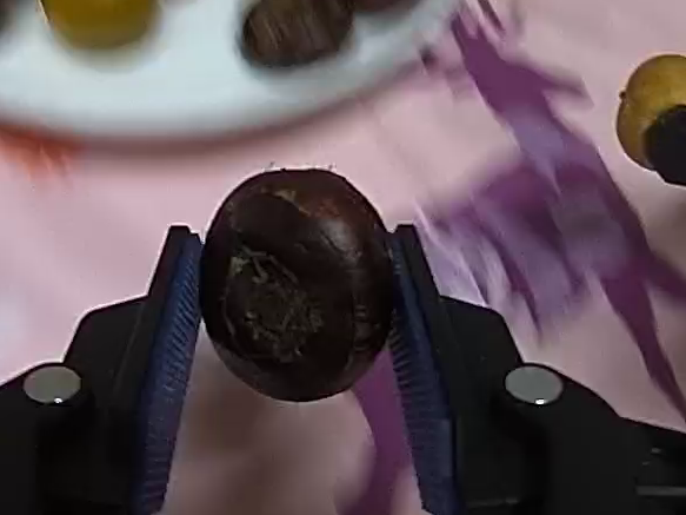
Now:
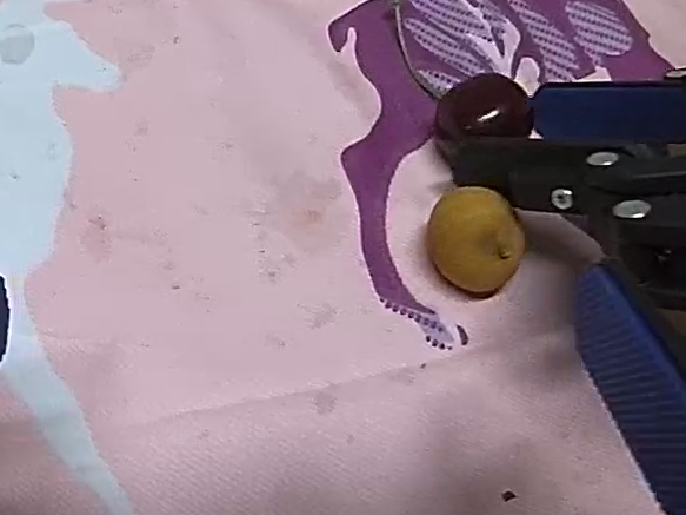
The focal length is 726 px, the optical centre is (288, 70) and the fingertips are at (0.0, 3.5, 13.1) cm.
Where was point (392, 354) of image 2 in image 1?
out of view
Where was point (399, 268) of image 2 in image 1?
out of view
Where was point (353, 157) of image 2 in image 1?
[351, 510]
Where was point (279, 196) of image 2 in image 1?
out of view
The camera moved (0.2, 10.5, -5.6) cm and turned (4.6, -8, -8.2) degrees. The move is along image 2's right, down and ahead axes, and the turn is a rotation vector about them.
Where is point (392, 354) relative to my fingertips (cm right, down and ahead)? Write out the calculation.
Same point in image 1: out of view, so can't triangulate
Depth ≈ 16.3 cm
Right of the camera ≈ 2.5 cm
Down from the camera ≈ 6.8 cm
Offset = (right, down, depth) - fingertips = (2.5, 6.8, 16.3) - (0.0, 3.5, 13.1) = (2.5, 3.3, 3.2) cm
Between the fingers? no
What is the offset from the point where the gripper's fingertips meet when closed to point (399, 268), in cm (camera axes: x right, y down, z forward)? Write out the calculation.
Same point in image 1: out of view, so can't triangulate
Depth ≈ 18.2 cm
Right of the camera ≈ 2.9 cm
Down from the camera ≈ 5.1 cm
Offset = (right, down, depth) - fingertips = (2.9, 5.1, 18.2) - (0.0, 3.5, 13.1) = (2.9, 1.6, 5.1) cm
Between the fingers? no
